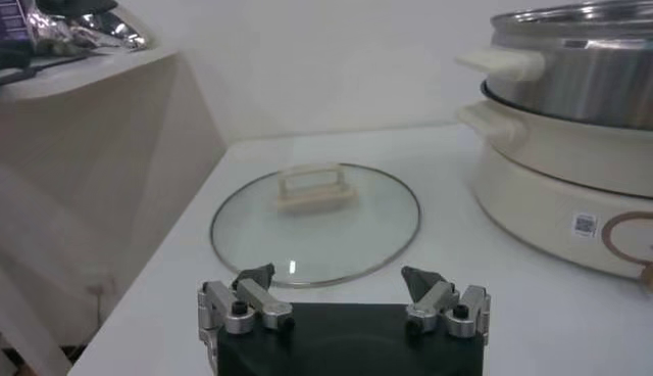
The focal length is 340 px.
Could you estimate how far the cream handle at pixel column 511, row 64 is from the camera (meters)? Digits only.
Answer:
0.287
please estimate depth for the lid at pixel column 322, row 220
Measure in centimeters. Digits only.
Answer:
44.5
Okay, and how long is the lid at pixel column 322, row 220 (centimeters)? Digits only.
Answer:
27.1
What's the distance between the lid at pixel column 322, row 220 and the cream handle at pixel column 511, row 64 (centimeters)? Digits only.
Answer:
27.2
